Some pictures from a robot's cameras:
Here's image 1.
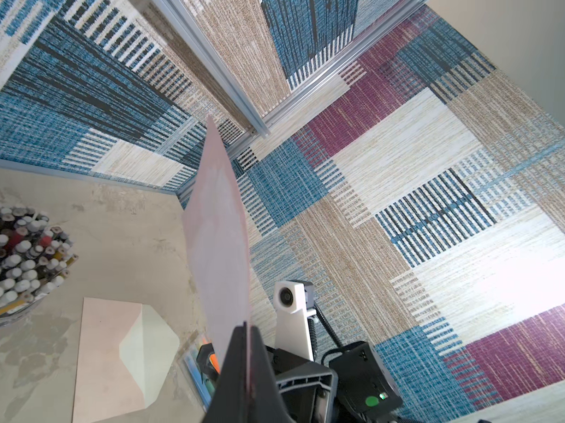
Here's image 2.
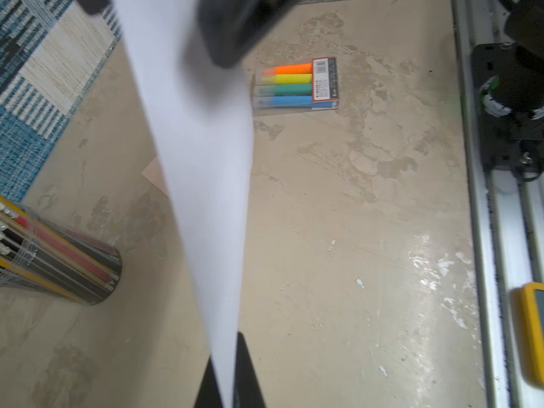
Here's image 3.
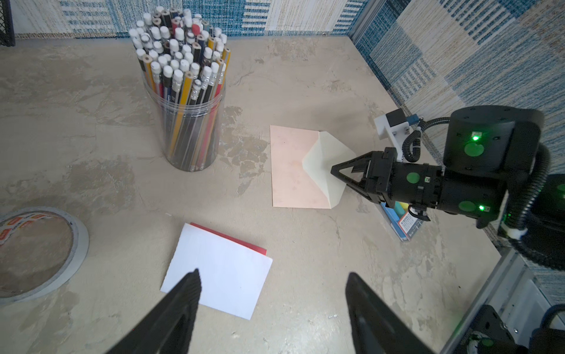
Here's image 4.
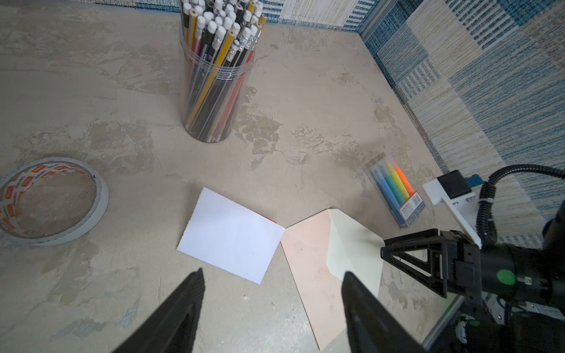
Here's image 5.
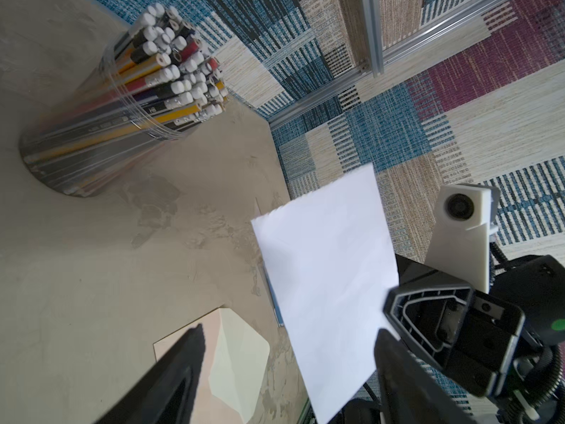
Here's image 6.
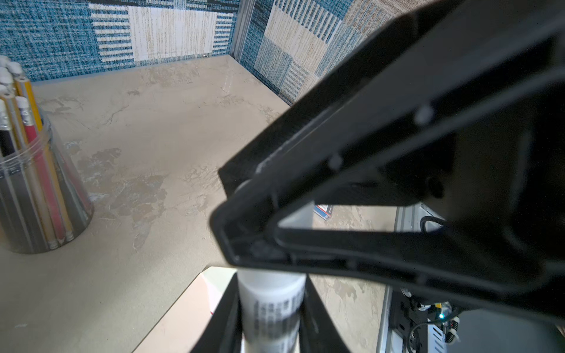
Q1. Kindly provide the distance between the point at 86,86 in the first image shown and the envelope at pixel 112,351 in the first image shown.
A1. 42.3 cm.

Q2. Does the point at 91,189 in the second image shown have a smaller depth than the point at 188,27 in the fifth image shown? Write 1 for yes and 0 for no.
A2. 0

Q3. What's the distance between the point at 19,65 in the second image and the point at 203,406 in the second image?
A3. 66.0 cm.

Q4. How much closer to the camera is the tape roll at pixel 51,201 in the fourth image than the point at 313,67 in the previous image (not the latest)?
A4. 45.7 cm.

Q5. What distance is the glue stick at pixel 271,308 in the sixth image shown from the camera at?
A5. 6.5 cm.

